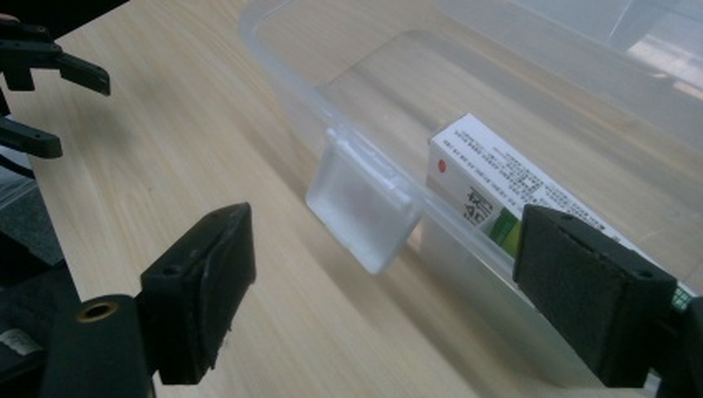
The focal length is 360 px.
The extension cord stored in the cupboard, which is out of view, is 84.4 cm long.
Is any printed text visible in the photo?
Yes, printed text is visible.
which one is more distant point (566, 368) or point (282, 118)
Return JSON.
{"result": "point (282, 118)"}
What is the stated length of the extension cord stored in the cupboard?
84.4 cm
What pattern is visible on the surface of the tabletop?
Woodgrain
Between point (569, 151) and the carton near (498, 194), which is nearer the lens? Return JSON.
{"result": "carton near (498, 194)"}
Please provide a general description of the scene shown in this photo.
A clear plastic container rests on a light-coloured table, and a white carton with printed text and a green area lies inside it. Two black gripper fingers appear in the foreground, one on either side of the container's near wall. Other black mechanical parts are visible at the upper left.
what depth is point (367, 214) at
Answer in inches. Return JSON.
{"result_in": 7.8}
